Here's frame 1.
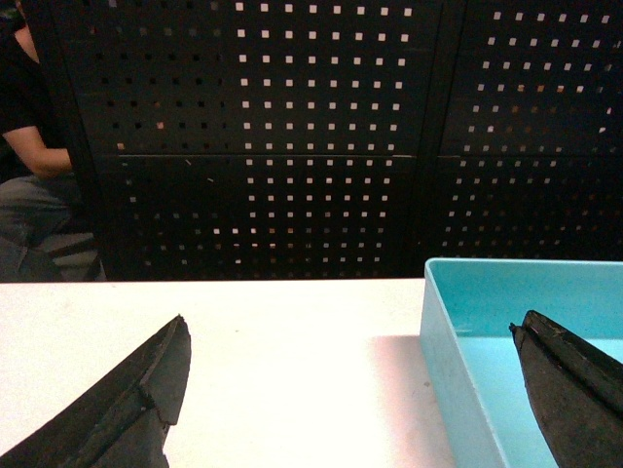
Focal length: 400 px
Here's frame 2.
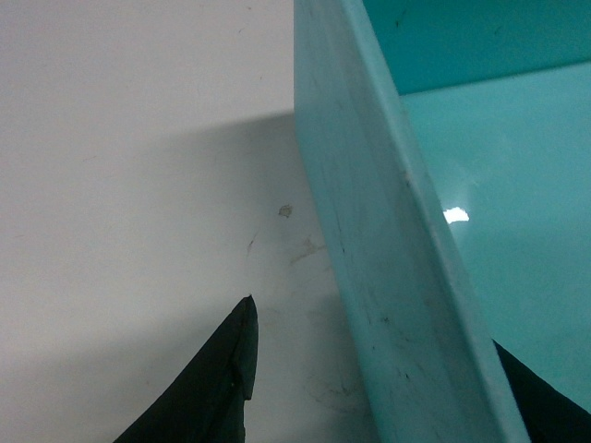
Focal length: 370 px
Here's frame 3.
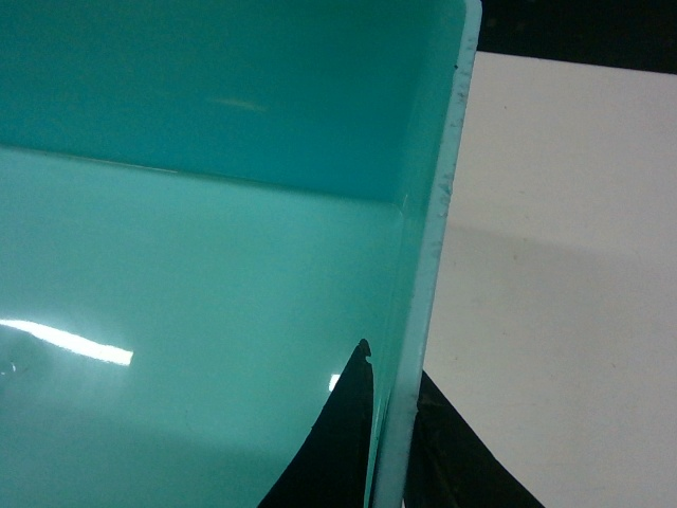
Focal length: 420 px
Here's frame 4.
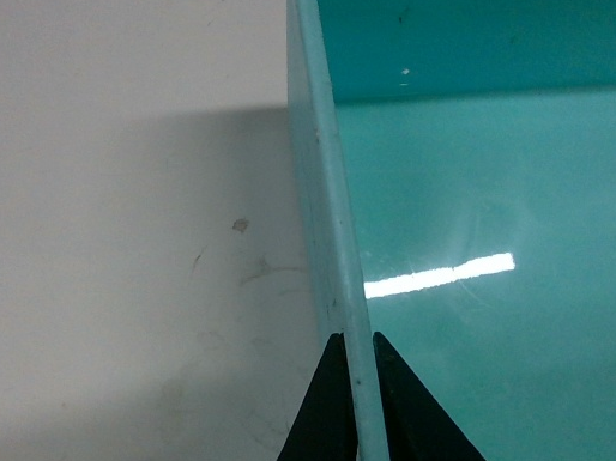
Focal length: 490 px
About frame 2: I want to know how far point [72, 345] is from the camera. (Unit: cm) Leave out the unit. 13.0
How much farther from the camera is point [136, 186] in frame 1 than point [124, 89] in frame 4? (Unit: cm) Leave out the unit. 53.3
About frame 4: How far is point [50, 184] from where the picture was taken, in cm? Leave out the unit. 16.9
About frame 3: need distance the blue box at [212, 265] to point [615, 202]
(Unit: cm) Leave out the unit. 20.8
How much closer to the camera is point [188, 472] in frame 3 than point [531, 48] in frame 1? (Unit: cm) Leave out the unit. 49.3
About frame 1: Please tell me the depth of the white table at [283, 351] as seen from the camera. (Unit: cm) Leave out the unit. 42.0
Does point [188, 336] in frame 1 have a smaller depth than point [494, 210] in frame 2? Yep.
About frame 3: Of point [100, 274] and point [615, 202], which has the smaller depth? point [100, 274]
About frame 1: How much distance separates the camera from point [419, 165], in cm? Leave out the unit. 74.6
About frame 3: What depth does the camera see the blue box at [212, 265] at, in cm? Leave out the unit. 19.1
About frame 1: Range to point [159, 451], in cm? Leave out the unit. 8.5
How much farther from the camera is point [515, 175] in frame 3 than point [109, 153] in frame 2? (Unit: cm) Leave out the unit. 7.7
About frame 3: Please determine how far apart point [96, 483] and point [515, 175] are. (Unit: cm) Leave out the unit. 24.0
